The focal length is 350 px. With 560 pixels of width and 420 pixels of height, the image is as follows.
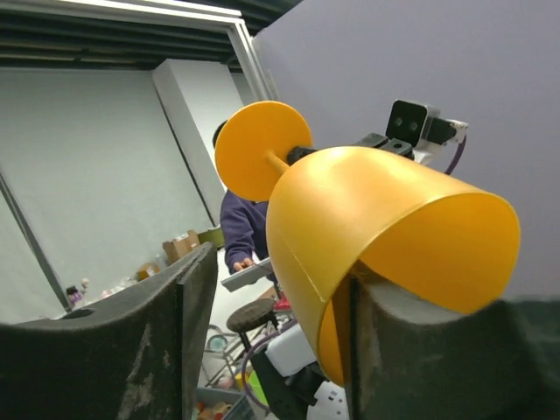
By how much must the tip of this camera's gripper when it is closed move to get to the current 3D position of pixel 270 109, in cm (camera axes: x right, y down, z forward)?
(-0.8, -8.7, 9.8)

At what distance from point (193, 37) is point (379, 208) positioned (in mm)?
3954

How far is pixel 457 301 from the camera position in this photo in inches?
5.73

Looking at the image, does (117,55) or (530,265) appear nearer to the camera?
(530,265)

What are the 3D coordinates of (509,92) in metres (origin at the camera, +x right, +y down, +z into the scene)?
(0.340, -0.175, 0.518)

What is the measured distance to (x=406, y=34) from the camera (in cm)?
57.6

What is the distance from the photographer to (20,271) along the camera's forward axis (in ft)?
7.194

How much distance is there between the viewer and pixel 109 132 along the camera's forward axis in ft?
9.626

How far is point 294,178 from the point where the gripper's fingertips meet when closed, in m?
0.030

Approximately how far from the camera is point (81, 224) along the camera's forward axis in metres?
2.543

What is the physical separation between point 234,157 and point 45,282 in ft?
8.577

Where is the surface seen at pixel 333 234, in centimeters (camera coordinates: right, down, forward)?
(1.5, 0.8, 11.0)

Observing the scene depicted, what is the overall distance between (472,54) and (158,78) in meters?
3.525

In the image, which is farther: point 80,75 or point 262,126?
point 80,75

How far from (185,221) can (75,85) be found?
4.813 feet

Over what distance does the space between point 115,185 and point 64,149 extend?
1.486ft

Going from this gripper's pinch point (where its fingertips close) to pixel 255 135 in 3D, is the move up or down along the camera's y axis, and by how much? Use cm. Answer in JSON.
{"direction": "up", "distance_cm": 7.0}

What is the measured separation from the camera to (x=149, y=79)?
11.387 feet

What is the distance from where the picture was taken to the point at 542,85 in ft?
1.620

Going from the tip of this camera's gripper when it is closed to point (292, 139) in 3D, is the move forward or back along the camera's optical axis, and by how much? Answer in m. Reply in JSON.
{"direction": "forward", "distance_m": 0.114}

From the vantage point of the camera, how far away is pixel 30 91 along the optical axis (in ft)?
8.397

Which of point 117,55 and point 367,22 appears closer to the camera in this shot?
point 367,22

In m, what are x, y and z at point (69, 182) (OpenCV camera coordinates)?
(-1.634, -0.189, 2.567)

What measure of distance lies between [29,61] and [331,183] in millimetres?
3311

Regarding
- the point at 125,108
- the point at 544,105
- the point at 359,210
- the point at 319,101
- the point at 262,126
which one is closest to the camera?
the point at 359,210

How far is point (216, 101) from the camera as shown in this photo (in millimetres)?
3731

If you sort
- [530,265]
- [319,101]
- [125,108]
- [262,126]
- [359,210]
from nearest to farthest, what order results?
[359,210] < [262,126] < [530,265] < [319,101] < [125,108]
